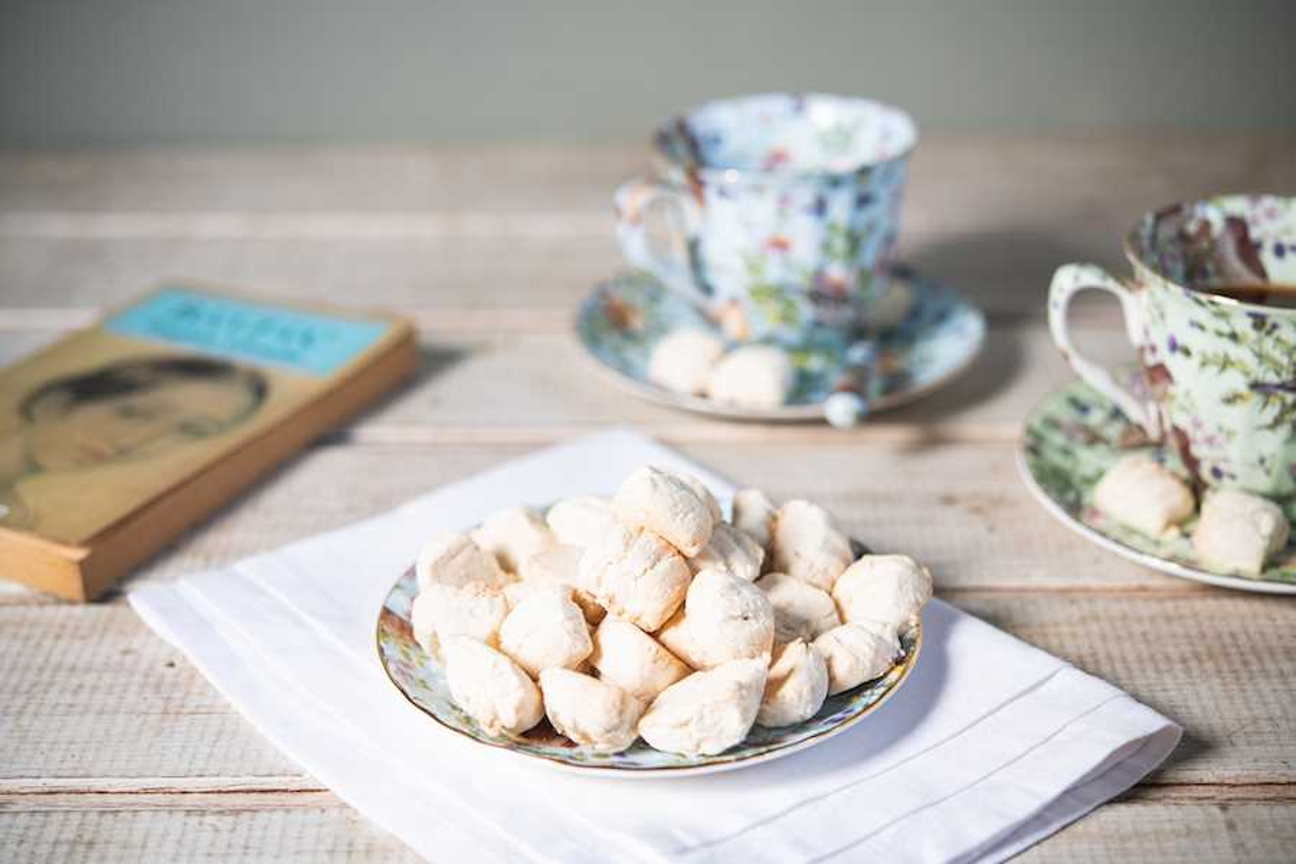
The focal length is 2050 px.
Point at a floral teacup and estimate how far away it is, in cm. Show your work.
Position in the image: (775, 209)
Opposite edges: (622, 249), (905, 172)
Size in pixels = √((905 − 622)² + (249 − 172)²) = 293 px
True size ≈ 10.7 cm
Depth = focal length × true size / size in pixels = 2050 × 10.7 / 293 = 74.9 cm
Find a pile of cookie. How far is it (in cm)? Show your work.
Position in the image: (658, 614)
Opposite edges: (412, 618), (926, 601)
Size in pixels = √((926 − 412)² + (618 − 601)²) = 514 px
True size ≈ 13.8 cm
Depth = focal length × true size / size in pixels = 2050 × 13.8 / 514 = 55.0 cm
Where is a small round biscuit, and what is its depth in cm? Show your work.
Position in the image: (706, 710)
Opposite edges: (645, 740), (765, 674)
Size in pixels = √((765 − 645)² + (740 − 674)²) = 137 px
True size ≈ 3.5 cm
Depth = focal length × true size / size in pixels = 2050 × 3.5 / 137 = 52.4 cm
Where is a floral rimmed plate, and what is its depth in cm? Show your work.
Position in the image: (637, 758)
Opposite edges: (395, 684), (861, 719)
Size in pixels = √((861 − 395)² + (719 − 684)²) = 467 px
True size ≈ 12.3 cm
Depth = focal length × true size / size in pixels = 2050 × 12.3 / 467 = 54.0 cm
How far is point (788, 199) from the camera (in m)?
0.727
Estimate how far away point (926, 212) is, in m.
0.936
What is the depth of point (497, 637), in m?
0.557
